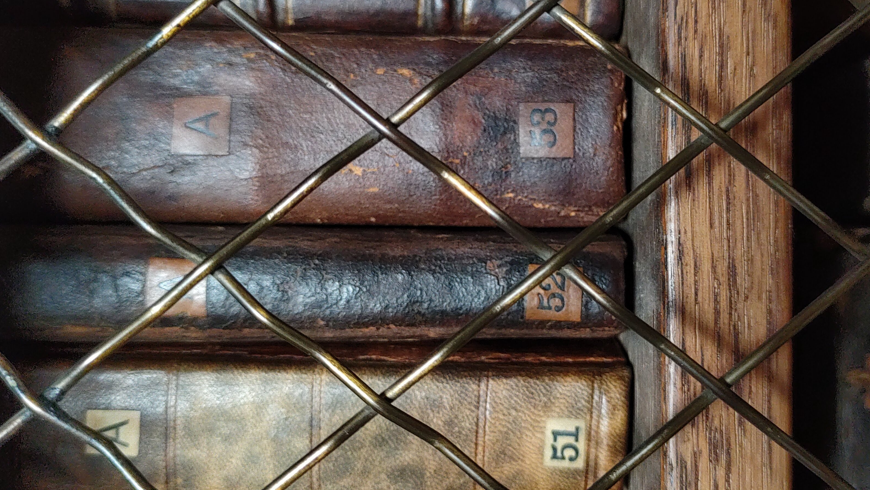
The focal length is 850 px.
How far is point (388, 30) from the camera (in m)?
0.29
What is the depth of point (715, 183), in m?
0.24
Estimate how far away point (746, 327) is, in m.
0.24
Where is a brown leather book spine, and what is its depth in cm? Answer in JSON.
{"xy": [302, 406], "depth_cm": 28.1}
